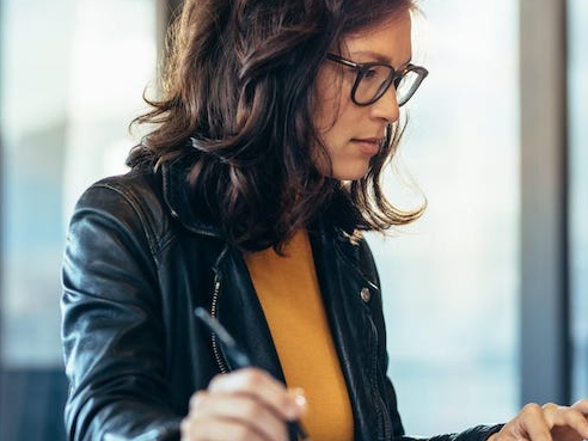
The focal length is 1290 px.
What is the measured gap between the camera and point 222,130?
159 centimetres

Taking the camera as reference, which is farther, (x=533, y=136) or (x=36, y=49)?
(x=36, y=49)

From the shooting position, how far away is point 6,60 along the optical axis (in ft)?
13.7

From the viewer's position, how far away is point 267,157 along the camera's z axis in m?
1.59

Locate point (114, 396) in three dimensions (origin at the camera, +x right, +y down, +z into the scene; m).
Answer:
(-0.17, 0.16, 1.18)

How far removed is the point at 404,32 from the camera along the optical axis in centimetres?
165

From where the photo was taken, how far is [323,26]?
1.59 metres

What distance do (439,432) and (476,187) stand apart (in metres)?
0.66

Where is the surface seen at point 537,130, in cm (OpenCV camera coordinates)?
(61, -22, 322)

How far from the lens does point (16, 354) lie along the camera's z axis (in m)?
4.13

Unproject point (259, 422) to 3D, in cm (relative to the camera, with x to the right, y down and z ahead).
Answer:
(-2, 14, 89)

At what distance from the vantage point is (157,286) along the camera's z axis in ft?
4.54

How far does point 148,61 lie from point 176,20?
6.84ft

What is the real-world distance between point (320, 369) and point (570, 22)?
1.92 metres

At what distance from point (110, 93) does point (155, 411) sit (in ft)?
9.44

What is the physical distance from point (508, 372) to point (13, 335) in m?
1.67

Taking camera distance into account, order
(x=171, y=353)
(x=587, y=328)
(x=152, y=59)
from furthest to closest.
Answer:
(x=152, y=59) → (x=587, y=328) → (x=171, y=353)

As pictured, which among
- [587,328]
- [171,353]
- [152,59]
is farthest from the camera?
[152,59]

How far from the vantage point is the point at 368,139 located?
63.7 inches

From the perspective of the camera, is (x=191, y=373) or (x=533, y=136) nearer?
(x=191, y=373)

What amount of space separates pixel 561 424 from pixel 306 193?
449 mm

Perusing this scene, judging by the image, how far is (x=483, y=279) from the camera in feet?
10.9

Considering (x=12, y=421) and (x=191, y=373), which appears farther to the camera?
(x=12, y=421)
